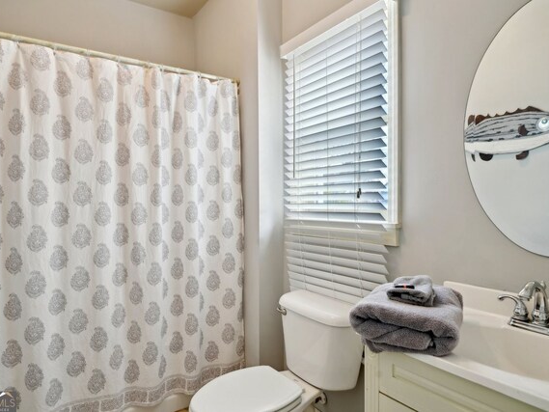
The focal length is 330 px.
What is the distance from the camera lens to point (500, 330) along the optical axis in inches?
35.8

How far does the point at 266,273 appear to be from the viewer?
189 centimetres

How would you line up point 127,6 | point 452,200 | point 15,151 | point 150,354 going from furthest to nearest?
point 127,6 → point 150,354 → point 15,151 → point 452,200

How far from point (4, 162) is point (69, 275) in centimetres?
57

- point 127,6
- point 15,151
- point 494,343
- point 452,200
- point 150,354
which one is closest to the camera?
point 494,343

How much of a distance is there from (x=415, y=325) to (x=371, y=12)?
4.07ft

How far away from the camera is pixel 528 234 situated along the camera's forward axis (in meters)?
0.97

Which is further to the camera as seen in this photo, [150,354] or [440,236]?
[150,354]

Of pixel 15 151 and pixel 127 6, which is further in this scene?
pixel 127 6

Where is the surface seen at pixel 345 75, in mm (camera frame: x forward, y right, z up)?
(1542, 329, 603)

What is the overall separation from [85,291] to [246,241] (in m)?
0.87

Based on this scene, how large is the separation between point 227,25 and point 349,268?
1681 millimetres

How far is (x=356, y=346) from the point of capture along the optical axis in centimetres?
136

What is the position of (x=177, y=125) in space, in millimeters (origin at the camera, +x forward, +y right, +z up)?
(1833, -547, 448)

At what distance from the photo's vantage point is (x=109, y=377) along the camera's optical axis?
160cm

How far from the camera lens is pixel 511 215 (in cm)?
101

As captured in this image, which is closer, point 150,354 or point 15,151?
point 15,151

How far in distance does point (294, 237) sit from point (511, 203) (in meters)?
1.05

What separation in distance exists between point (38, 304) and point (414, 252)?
1624 mm

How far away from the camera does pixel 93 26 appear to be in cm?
216

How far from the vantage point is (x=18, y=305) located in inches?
55.9

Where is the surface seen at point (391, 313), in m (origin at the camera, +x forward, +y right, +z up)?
(0.81, 0.28, -0.26)

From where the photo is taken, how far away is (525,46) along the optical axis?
98 cm
